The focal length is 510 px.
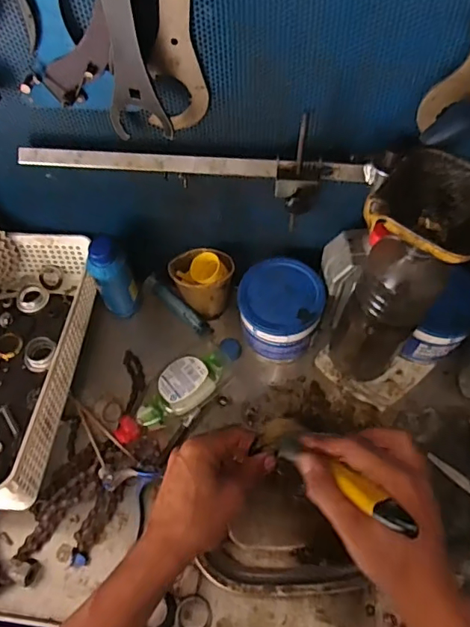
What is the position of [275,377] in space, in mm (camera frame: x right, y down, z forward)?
(56, 88, 739)

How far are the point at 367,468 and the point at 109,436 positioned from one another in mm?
330

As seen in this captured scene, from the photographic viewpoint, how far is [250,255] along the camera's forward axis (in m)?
0.69

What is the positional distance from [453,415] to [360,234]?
249mm

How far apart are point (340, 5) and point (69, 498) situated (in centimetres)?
57.6

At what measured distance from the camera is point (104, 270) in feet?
2.02

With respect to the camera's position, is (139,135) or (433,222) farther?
(139,135)

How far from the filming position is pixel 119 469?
0.59 metres

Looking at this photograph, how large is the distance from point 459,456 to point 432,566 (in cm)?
23.8

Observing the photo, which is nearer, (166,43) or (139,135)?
(166,43)

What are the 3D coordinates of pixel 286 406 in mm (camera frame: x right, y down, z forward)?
(63, 113, 652)

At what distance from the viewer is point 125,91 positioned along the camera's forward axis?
44.3 centimetres

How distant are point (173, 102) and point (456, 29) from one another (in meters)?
0.25

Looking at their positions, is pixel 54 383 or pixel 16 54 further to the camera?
pixel 54 383

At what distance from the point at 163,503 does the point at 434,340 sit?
1.187ft

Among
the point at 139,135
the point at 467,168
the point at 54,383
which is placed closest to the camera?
the point at 467,168

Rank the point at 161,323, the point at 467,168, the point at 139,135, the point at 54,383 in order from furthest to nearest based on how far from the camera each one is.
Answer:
the point at 161,323
the point at 54,383
the point at 139,135
the point at 467,168

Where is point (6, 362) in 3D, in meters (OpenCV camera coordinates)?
(-0.287, 0.061, 0.637)

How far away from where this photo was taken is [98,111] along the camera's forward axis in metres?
0.49

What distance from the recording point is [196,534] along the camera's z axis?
42.9 centimetres

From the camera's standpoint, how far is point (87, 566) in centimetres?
57.3

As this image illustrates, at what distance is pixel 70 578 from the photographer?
22.34 inches

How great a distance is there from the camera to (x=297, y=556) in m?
0.57
